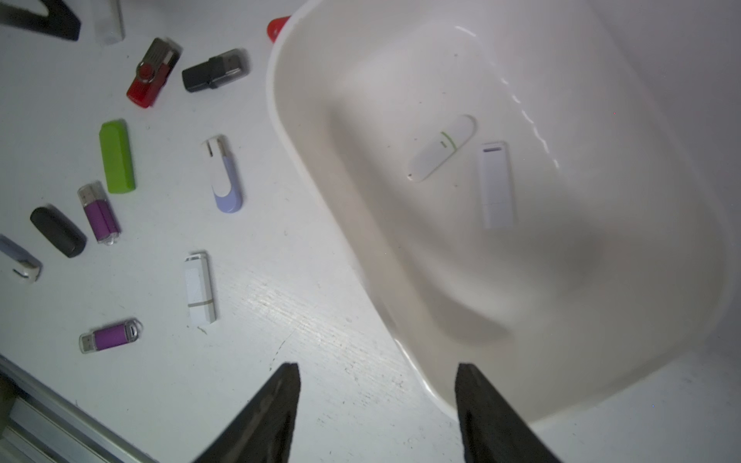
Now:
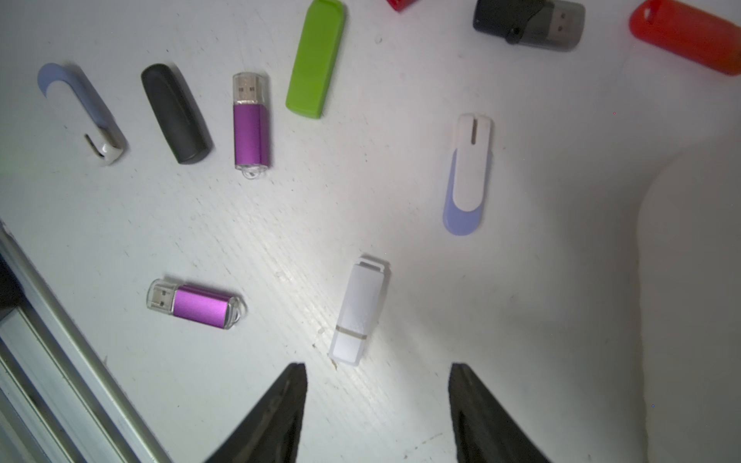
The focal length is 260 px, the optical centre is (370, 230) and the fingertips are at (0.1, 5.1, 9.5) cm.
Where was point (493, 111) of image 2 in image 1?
[224, 130]
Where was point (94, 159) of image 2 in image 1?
[23, 281]
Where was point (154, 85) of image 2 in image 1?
[38, 220]
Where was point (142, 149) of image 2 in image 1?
[50, 262]
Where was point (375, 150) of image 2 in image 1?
[171, 189]
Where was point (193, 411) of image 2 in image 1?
[136, 408]
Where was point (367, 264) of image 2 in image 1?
[190, 258]
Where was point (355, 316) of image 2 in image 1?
[196, 291]
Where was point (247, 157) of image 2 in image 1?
[103, 233]
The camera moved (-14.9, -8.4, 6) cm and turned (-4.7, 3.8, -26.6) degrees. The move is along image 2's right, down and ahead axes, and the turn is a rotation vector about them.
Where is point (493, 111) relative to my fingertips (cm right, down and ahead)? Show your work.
Same point in image 1: (224, 130)
Lens distortion: small
Corrected for the turn = (224, 130) rotated by (4.7, -3.8, 26.6) degrees = (265, 37)
Shift in x = 265 - 493 = -228 px
Pixels from centre = 265 - 370 = -105 px
Depth = (focal length × move right - pixels from centre × move ahead) / shift = (260 × (-14.9) - (-105) × 6) / (-228) = (-3874 - (-630)) / (-228) = -3244 / (-228) = 14.2 cm
Right of the camera ≈ 6.7 cm
Down from the camera ≈ -6.1 cm
Offset = (right, down, depth) - fingertips = (6.7, -6.1, 14.2) - (0.1, 5.1, 9.5) = (6.6, -11.2, 4.7) cm
Would the fingertips close on that exact spot? no
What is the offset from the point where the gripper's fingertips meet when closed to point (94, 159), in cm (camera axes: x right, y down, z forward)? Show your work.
Same point in image 1: (23, 281)
Lens distortion: small
Corrected for the turn = (23, 281) rotated by (4.7, -3.8, 26.6) degrees = (-14, 82)
Shift in x = -14 - 94 = -108 px
Pixels from centre = -14 - 370 = -384 px
Depth = (focal length × move right - pixels from centre × move ahead) / shift = (260 × (-14.9) - (-384) × 6) / (-108) = (-3874 - (-2304)) / (-108) = -1570 / (-108) = 14.5 cm
Right of the camera ≈ -15.5 cm
Down from the camera ≈ -3.7 cm
Offset = (right, down, depth) - fingertips = (-15.5, -3.7, 14.5) - (0.1, 5.1, 9.5) = (-15.6, -8.8, 5.0) cm
Would the fingertips close on that exact spot? no
